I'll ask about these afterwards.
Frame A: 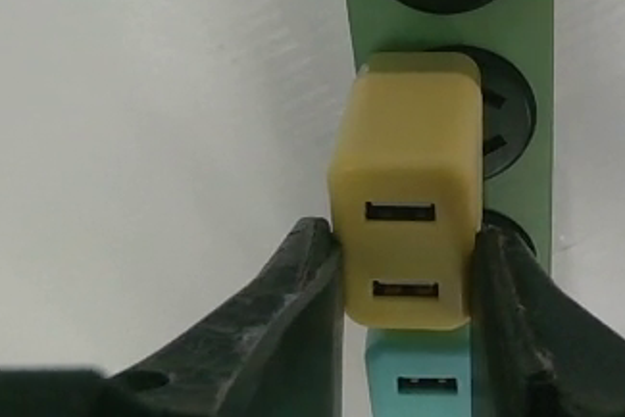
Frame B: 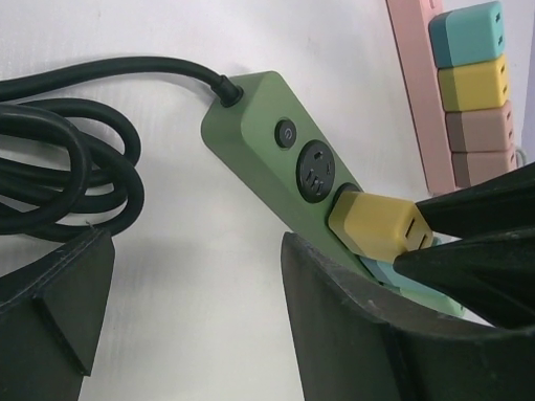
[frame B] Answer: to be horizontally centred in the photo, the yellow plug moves left.
